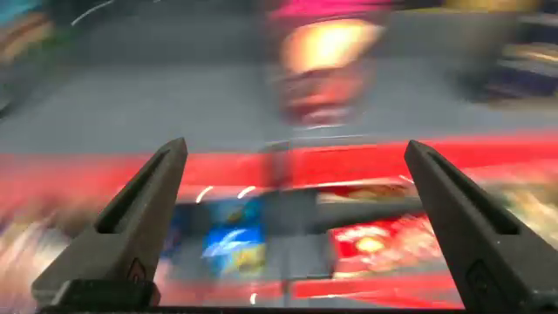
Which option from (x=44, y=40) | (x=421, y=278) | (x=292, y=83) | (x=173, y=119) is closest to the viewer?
(x=292, y=83)

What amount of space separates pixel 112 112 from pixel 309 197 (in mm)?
422

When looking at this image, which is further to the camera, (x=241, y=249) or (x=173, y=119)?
(x=241, y=249)

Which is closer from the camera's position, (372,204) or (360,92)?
(360,92)

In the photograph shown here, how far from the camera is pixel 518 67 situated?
0.811 ft

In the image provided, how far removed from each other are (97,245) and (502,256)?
101mm

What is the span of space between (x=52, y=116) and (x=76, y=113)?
26 millimetres

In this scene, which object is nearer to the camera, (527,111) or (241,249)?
(527,111)

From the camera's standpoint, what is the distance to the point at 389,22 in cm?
39.0

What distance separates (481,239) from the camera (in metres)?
0.077

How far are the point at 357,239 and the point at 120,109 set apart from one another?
1.382ft

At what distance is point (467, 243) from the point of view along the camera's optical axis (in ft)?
0.272

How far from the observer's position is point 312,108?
0.258 metres

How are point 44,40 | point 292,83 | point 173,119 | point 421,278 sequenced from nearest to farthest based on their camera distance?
point 292,83 < point 173,119 < point 44,40 < point 421,278

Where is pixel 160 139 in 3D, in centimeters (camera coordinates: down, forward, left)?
(-1.6, 28.0, 11.5)

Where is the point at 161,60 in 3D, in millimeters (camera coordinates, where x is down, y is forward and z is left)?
(-126, 375, 153)

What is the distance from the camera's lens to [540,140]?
0.839 ft

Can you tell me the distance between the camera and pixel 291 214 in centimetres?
62.2

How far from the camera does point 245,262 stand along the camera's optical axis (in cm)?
55.5

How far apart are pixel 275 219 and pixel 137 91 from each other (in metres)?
0.392

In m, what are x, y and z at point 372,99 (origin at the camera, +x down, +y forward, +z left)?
(-0.059, 0.297, -0.099)

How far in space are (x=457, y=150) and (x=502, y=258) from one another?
22.1cm

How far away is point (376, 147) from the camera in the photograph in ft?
0.851
